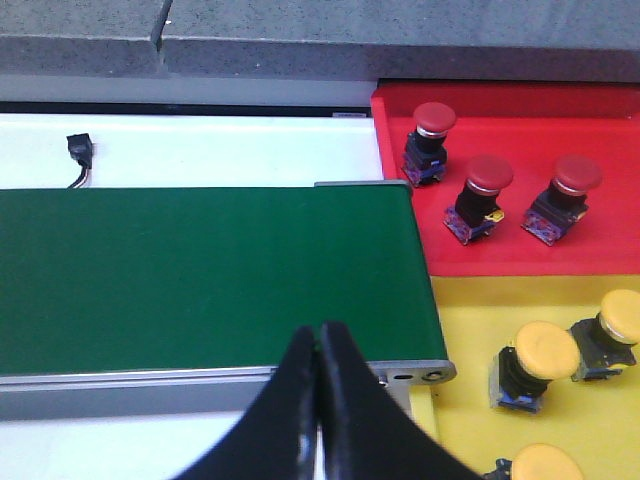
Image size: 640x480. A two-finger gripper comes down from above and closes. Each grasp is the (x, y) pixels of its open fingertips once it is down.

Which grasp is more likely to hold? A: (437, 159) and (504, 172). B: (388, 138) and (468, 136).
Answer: B

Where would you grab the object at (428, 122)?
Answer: [[398, 133], [460, 146]]

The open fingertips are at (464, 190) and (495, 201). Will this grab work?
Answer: No

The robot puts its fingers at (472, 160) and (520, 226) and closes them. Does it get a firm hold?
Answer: Yes

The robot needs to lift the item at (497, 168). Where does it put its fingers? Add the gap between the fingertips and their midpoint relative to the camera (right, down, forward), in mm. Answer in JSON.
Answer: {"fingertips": [[446, 183], [514, 208]], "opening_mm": 58, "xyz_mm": [137, -27, 415]}

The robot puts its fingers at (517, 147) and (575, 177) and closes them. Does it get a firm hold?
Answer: No

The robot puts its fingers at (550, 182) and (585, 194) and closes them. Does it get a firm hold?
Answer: No

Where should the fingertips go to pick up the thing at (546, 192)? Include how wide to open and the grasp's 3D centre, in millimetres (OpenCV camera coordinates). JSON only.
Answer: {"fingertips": [[537, 175], [594, 213]], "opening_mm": 55, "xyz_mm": [209, -29, 418]}

